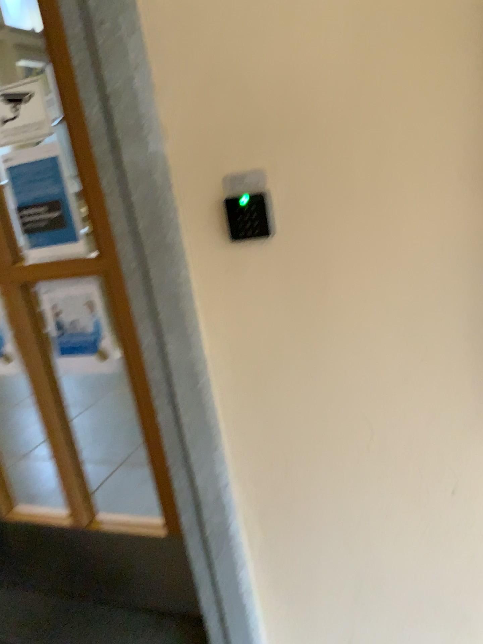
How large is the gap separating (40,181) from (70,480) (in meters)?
0.94

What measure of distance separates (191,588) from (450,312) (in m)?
1.30

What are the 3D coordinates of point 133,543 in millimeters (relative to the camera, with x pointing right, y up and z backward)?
(-344, -734, -1729)

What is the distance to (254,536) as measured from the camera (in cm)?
124

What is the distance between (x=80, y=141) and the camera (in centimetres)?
115

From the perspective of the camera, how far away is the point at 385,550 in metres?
1.14

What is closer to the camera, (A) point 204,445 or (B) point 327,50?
(B) point 327,50

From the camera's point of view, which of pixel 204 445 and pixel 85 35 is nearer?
pixel 85 35

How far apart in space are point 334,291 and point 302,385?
208mm

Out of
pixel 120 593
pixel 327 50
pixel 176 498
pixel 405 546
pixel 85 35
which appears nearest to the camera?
pixel 327 50

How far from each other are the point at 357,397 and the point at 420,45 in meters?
0.63

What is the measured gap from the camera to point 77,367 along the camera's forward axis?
1633 millimetres

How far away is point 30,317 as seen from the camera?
5.46 ft

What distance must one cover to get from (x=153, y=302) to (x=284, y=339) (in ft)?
0.91

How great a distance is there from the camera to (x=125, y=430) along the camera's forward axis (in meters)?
3.20

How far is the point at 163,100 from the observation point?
3.33 feet

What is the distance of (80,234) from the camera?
1.47 metres

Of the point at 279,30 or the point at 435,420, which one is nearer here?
the point at 279,30

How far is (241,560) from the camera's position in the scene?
1.26m

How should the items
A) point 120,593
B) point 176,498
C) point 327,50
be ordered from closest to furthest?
point 327,50 → point 176,498 → point 120,593

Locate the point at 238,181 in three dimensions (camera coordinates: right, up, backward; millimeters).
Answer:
(-2, 251, -1008)

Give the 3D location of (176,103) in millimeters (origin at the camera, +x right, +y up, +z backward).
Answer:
(-120, 397, -1009)

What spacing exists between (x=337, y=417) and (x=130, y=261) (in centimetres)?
53
